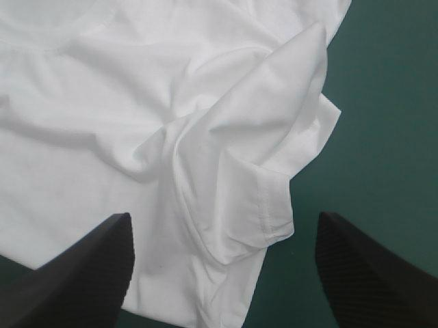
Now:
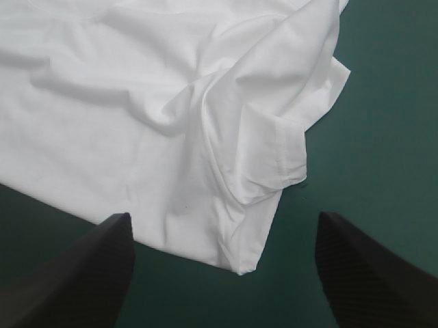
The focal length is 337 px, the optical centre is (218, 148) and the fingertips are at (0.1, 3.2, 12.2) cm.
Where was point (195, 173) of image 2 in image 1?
[169, 230]
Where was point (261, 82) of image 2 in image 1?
[239, 130]
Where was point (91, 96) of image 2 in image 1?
[55, 138]
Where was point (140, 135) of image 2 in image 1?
[110, 181]
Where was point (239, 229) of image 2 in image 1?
[220, 290]
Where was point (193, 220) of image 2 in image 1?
[169, 280]
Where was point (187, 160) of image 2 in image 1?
[161, 214]
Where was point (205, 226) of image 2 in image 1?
[182, 287]
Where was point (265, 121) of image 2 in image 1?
[245, 173]
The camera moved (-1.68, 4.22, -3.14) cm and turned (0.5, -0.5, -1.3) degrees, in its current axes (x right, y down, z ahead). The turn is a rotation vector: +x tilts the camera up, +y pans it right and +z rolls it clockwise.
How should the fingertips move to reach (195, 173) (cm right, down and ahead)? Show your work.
Match in image 1: (169, 230)
Lens distortion: small
Corrected for the turn = (169, 230) rotated by (-0.5, 0.5, 1.3) degrees = (170, 232)
Shift in y = 232 - 173 = 59 px
Pixels from centre = 232 - 148 = 84 px
Depth = (focal length · move down - pixels from centre · move ahead) / shift = (337 · 4.22 - 84 · (-3.14)) / 59 = (1422.14 - (-263.76)) / 59 = 1685.9 / 59 = 28.6 cm
Right of the camera = (x - centre x) · depth / focal length = (195 - 218) · 28.6 / 337 = -2.0 cm
Down from the camera = (y - centre y) · depth / focal length = (173 - 148) · 28.6 / 337 = 2.1 cm
From the fingertips = (right, down, depth) - fingertips = (-2.0, 2.1, 28.6) - (0.1, 3.2, 12.2) = (-2.1, -1.1, 16.4) cm
If I closed now, would that point be between the fingertips? no
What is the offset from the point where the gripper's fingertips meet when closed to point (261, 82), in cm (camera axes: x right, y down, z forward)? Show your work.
Match in image 1: (239, 130)
Lens distortion: small
Corrected for the turn = (239, 130) rotated by (-0.5, 0.5, 1.3) degrees = (242, 133)
Shift in y = 133 - 82 = 51 px
Pixels from centre = 133 - 148 = -15 px
Depth = (focal length · move down - pixels from centre · move ahead) / shift = (337 · 4.22 - (-15) · (-3.14)) / 51 = (1422.14 - 47.1) / 51 = 1375.04 / 51 = 27.0 cm
Right of the camera = (x - centre x) · depth / focal length = (261 - 218) · 27.0 / 337 = 3.4 cm
Down from the camera = (y - centre y) · depth / focal length = (82 - 148) · 27.0 / 337 = -5.3 cm
From the fingertips = (right, down, depth) - fingertips = (3.4, -5.3, 27.0) - (0.1, 3.2, 12.2) = (3.3, -8.5, 14.8) cm
If I closed now, would that point be between the fingertips? no
